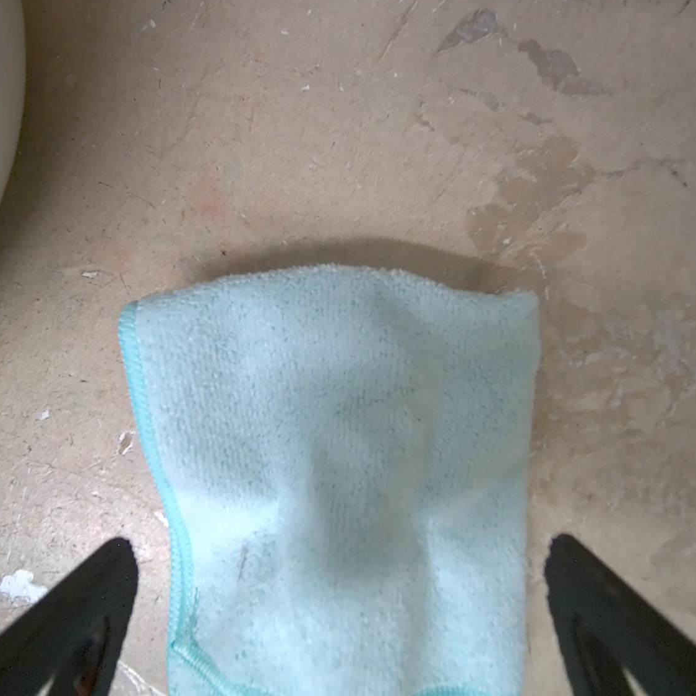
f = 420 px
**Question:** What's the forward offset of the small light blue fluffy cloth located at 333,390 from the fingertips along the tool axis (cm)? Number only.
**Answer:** 5.6

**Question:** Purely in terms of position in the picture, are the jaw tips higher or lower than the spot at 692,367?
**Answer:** lower

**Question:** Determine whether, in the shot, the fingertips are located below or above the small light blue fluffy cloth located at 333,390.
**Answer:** below

